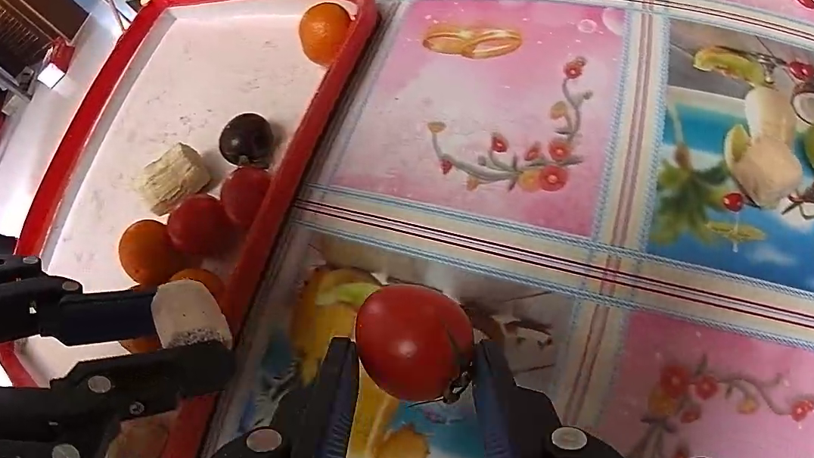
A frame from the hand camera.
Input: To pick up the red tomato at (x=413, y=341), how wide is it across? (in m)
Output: Side to side, the width of the red tomato at (x=413, y=341) is about 0.031 metres.
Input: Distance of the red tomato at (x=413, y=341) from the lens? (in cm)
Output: The depth of the red tomato at (x=413, y=341) is 11.0 centimetres.
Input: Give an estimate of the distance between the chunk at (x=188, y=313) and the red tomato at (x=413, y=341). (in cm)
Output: The straight-line distance between the chunk at (x=188, y=313) and the red tomato at (x=413, y=341) is 7.6 centimetres.
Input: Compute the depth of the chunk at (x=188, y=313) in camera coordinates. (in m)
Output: From where the picture was taken, the chunk at (x=188, y=313) is about 0.136 metres away.
